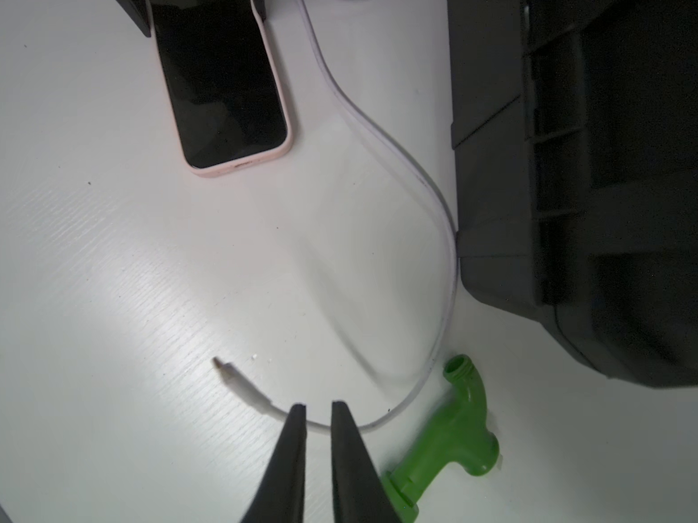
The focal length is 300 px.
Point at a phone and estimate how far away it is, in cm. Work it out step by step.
Pixel: (232, 120)
Opposite edges: (166, 85), (272, 61)
Size in pixels = √((272 - 166)² + (85 - 61)²) = 109 px
Real size ≈ 7.4 cm
Distance = focal length · real size / size in pixels = 300 · 7.4 / 109 = 20.4 cm
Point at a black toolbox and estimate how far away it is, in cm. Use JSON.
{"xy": [601, 81], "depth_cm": 9.6}
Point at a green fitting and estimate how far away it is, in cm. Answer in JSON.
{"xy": [455, 438], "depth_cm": 18.3}
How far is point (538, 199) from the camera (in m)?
0.109
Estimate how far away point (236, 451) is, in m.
0.198
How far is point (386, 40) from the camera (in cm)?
21.6
